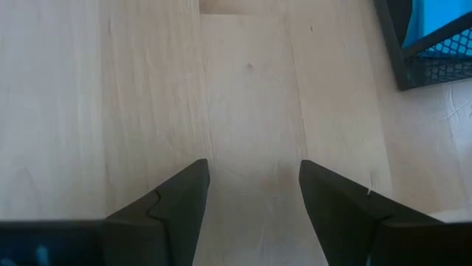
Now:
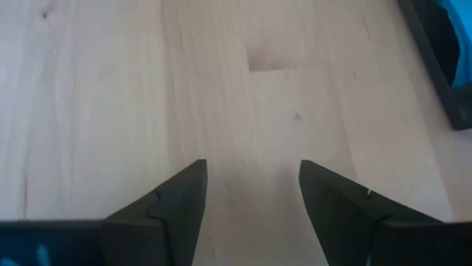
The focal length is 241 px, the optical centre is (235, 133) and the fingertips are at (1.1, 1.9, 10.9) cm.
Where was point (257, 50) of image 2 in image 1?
out of view
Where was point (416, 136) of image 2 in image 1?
[365, 95]
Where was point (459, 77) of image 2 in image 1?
[409, 35]
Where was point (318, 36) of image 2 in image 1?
out of view
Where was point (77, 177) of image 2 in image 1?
out of view
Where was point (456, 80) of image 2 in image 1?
[407, 38]
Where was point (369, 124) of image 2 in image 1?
[321, 81]
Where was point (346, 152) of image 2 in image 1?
[297, 110]
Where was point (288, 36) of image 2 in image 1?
out of view
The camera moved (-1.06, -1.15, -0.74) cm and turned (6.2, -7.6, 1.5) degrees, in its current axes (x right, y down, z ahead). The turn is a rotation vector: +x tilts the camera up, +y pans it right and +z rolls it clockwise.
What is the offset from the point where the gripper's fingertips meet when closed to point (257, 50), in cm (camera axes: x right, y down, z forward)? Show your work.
Same point in image 1: out of view, so can't triangulate
Depth by eye ≈ 14.0 cm
Right of the camera = (x - centre x) * depth / focal length = (257 - 235) * 14.0 / 241 = 1.3 cm
Down from the camera = (y - centre y) * depth / focal length = (50 - 133) * 14.0 / 241 = -4.8 cm
Offset = (right, down, depth) - fingertips = (1.3, -4.8, 14.0) - (1.1, 1.9, 10.9) = (0.2, -6.7, 3.1) cm
Would the fingertips close on that exact spot? no
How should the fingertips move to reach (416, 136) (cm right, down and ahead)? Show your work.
Same point in image 1: (365, 95)
Lens distortion: small
With the camera's turn undone = (365, 95) rotated by (-6.2, 7.6, -1.5) degrees = (407, 115)
Disparity in y = 115 - 136 = -21 px
Pixels from centre = 115 - 133 = -18 px
Depth = (focal length * move down - pixels from centre * move ahead) / disparity = (241 * (-1.15) - (-18) * (-0.74)) / (-21) = (-277.15 - 13.32) / (-21) = -290.47 / (-21) = 13.8 cm
Right of the camera = (x - centre x) * depth / focal length = (416 - 235) * 13.8 / 241 = 10.4 cm
Down from the camera = (y - centre y) * depth / focal length = (136 - 133) * 13.8 / 241 = 0.2 cm
Offset = (right, down, depth) - fingertips = (10.4, 0.2, 13.8) - (1.1, 1.9, 10.9) = (9.3, -1.7, 2.9) cm
Would the fingertips close on that exact spot? no
